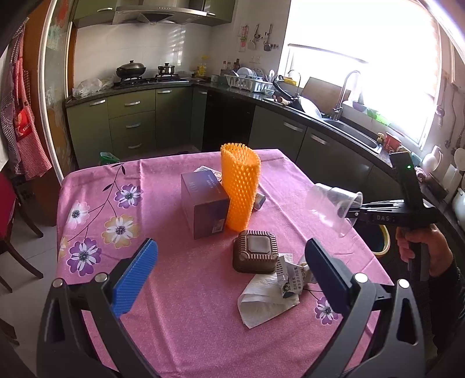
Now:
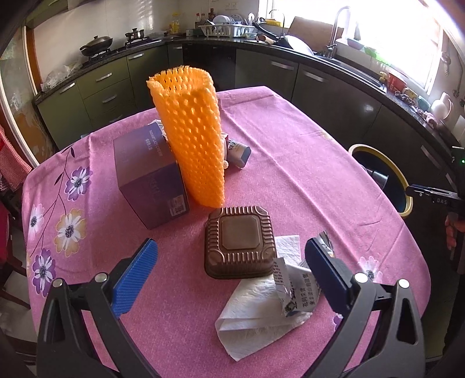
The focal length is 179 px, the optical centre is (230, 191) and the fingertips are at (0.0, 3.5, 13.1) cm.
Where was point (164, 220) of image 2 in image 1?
[206, 234]
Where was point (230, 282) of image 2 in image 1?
[248, 275]
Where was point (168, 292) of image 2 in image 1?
[206, 279]
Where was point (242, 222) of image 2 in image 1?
[260, 239]
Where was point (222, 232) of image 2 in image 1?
[248, 243]
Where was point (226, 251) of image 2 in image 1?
[250, 253]
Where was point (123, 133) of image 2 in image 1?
[171, 168]
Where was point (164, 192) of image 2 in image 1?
[215, 215]
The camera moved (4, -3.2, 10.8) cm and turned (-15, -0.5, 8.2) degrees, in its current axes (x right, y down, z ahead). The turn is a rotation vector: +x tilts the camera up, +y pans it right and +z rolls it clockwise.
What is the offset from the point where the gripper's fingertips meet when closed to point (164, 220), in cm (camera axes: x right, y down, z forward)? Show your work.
In image 1: (206, 234)
Lens distortion: too large to triangulate
Estimated depth ≈ 18.0 cm
Right of the camera ≈ -7.0 cm
Down from the camera ≈ 3.1 cm
Offset = (right, down, depth) − fingertips = (-7.0, 3.1, 18.0) − (0.0, 3.5, 13.1) = (-7.0, -0.4, 4.9) cm
Between the fingers? no
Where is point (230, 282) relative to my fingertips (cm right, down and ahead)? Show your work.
In image 1: (248, 275)
Lens distortion: small
Corrected for the turn = (248, 275) rotated by (15, 0.5, -8.2) degrees = (256, 220)
Parallax in y = 220 − 282 = -62 px
Pixels from centre = 220 − 191 = 29 px
Depth = (focal length × move down − pixels from centre × move ahead) / parallax = (179 × (-3.2) − 29 × 10.8) / (-62) = (-572.8 − 313.2) / (-62) = -886 / (-62) = 14.3 cm
Right of the camera ≈ 0.0 cm
Down from the camera ≈ 8.0 cm
Offset = (right, down, depth) − fingertips = (0.0, 8.0, 14.3) − (0.0, 3.5, 13.1) = (0.0, 4.5, 1.2) cm
Between the fingers? no
